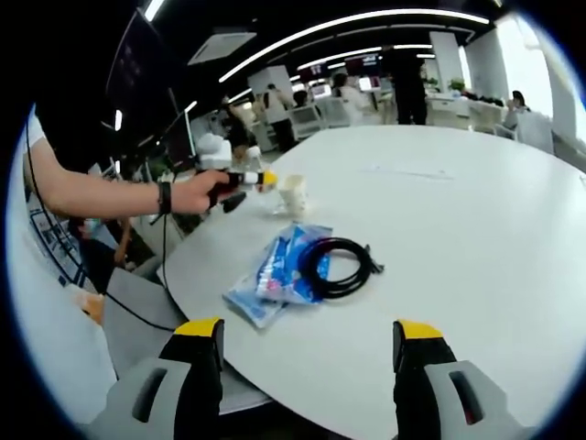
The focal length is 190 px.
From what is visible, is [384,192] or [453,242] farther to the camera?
[384,192]

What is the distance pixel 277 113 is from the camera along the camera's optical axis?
2794mm

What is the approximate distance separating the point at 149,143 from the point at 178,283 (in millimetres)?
5317

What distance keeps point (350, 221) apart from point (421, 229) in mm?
146

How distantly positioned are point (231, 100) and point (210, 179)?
533.9cm

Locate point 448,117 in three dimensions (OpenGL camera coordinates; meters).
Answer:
(2.078, 1.607, -1.843)

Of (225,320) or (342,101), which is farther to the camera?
(342,101)

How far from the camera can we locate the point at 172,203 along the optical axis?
0.27 metres

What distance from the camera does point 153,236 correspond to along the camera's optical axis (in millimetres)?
1374

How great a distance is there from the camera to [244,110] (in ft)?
12.02

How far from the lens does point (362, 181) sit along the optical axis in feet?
1.64

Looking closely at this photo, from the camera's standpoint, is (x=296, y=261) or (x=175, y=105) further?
(x=175, y=105)

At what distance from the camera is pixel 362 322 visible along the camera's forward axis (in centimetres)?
22.9

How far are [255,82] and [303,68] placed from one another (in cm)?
209.9

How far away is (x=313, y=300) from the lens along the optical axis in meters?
0.27

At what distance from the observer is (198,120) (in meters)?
3.94

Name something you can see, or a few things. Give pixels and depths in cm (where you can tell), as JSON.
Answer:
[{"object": "coiled black cable", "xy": [337, 266]}, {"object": "round white table", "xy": [476, 229]}, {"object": "cup", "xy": [293, 194], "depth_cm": 41.3}, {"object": "blue packet", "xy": [277, 275], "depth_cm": 30.8}]

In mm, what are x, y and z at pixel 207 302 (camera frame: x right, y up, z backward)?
(-191, -144, -337)
